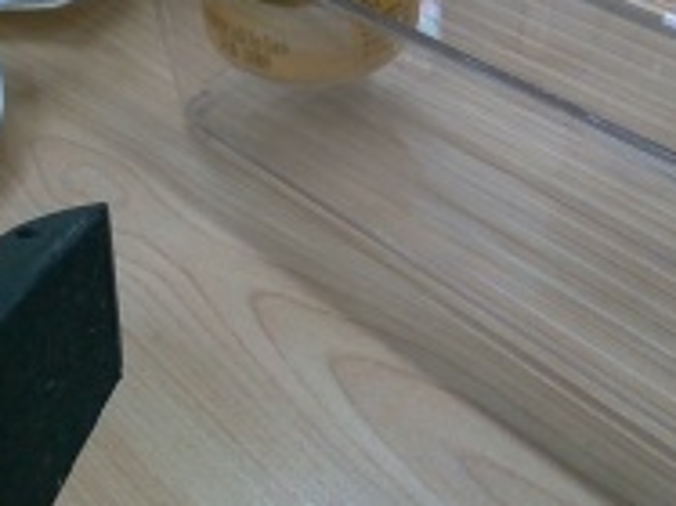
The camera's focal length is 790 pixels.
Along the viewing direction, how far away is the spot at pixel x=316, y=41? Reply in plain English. I'd estimate 18.0 centimetres.
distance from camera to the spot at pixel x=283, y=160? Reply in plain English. 23.7 centimetres from the camera.
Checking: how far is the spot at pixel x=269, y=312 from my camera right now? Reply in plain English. It's 20.4 centimetres away.
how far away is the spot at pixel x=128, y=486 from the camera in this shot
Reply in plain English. Its depth is about 17.7 centimetres.
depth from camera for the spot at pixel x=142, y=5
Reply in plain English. The camera is 29.4 centimetres from the spot at pixel x=142, y=5.
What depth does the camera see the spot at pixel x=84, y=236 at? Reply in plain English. Estimated at 9.2 centimetres.
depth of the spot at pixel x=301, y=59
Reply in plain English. Its depth is about 18.8 centimetres.
